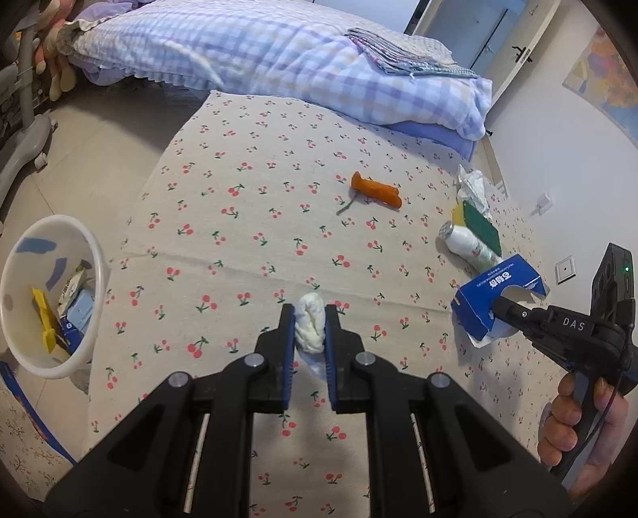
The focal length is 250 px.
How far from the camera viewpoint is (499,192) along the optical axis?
43.9 centimetres

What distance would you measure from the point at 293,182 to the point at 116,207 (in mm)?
566

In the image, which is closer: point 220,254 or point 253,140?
point 220,254

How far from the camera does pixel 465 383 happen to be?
213 mm

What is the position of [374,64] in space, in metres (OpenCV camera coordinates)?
(0.097, -0.324, 0.310)

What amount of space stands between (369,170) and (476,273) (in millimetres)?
205

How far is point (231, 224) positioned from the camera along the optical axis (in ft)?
0.715

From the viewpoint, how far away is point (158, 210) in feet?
0.683

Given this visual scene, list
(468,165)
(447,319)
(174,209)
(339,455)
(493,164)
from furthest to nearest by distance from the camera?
(493,164) > (468,165) > (447,319) > (174,209) > (339,455)

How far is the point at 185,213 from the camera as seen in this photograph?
0.699ft

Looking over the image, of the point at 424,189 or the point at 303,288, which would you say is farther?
the point at 424,189

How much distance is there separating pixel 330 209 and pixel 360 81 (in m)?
0.233

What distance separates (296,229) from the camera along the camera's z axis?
236 mm

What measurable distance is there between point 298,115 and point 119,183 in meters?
0.579

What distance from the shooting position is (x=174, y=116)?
2.261 ft

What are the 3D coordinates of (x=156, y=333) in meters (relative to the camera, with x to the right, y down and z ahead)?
(-0.127, 0.060, 0.159)

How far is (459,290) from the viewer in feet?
0.754

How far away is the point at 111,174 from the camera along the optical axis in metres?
0.517

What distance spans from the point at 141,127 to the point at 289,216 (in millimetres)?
842

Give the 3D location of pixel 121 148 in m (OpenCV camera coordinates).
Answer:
(-0.658, -0.366, 0.564)

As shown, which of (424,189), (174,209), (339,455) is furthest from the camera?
(424,189)

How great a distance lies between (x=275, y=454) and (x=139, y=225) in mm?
239

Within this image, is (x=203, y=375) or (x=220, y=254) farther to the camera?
(x=220, y=254)
